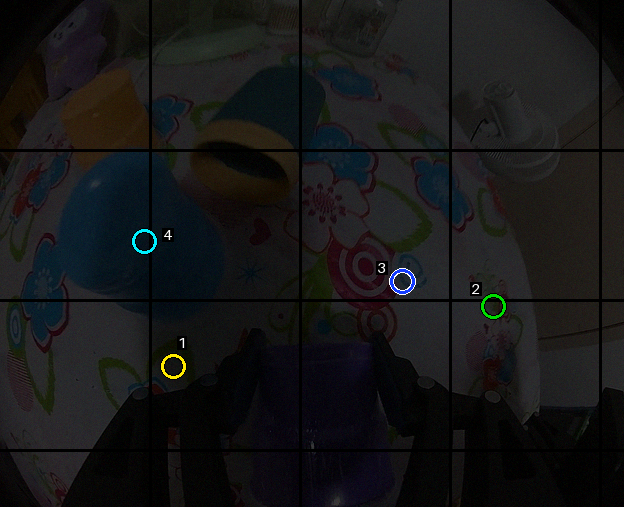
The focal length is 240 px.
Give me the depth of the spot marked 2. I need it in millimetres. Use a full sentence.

Measured from the camera, the spot marked 2 is 183 mm away.

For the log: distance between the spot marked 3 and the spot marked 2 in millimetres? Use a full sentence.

The distance separating the spot marked 3 and the spot marked 2 is roughly 114 mm.

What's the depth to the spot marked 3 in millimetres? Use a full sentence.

The estimated depth of the spot marked 3 from the camera is 163 mm.

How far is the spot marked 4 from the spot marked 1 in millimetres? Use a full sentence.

The vector from the spot marked 4 to the spot marked 1 has a length of 93 mm.

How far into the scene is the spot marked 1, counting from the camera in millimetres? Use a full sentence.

The z-distance from the camera to the spot marked 1 is 116 mm.

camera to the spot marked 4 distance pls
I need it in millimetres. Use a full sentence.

The range from the camera to the spot marked 4 is 57 mm.

